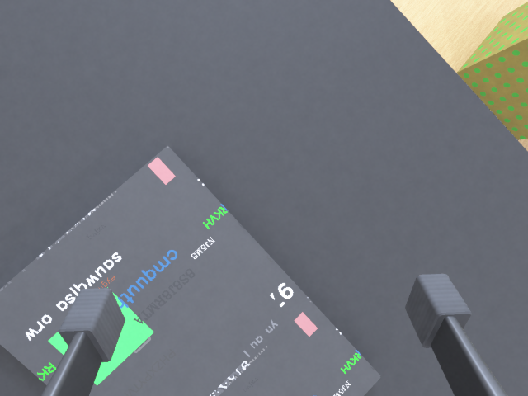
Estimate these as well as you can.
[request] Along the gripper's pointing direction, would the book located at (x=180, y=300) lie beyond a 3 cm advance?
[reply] yes
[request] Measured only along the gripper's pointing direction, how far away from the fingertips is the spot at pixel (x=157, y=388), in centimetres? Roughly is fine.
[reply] Roughly 3 cm.
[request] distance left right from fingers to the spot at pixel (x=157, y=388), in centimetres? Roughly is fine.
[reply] About 7 cm left, I think.
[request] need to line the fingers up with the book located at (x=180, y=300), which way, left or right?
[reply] Left, that's it.
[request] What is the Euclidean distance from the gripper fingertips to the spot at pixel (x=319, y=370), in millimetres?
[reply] roughly 148 mm
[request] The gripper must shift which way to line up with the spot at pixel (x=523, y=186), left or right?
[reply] Right, as far as I can tell.
